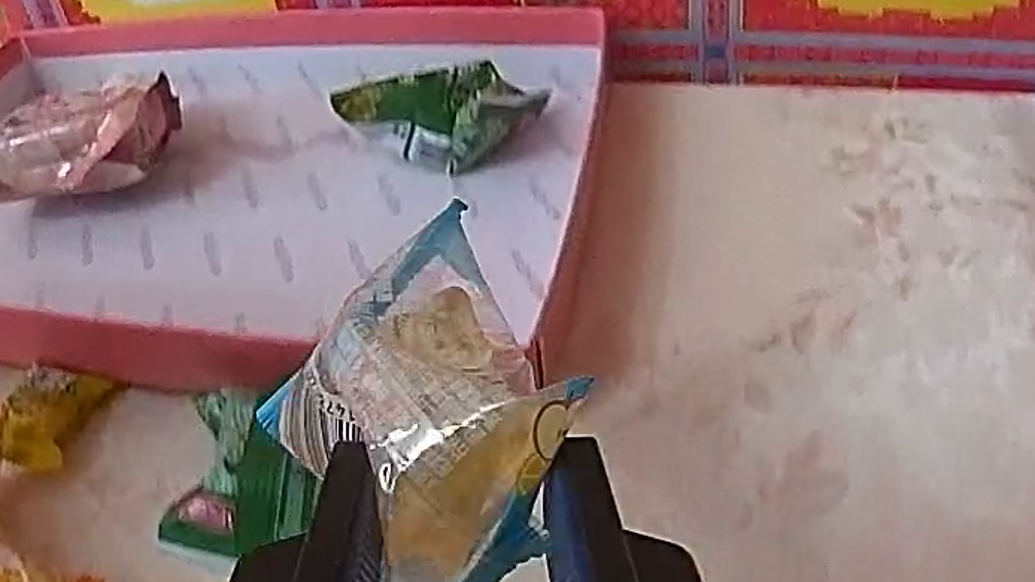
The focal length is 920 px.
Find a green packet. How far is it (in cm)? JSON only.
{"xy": [455, 114], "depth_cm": 29.9}
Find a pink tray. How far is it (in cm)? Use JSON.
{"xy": [208, 275], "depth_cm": 29.0}
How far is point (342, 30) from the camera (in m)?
0.36
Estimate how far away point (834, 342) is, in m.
0.23
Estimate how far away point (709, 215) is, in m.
0.28
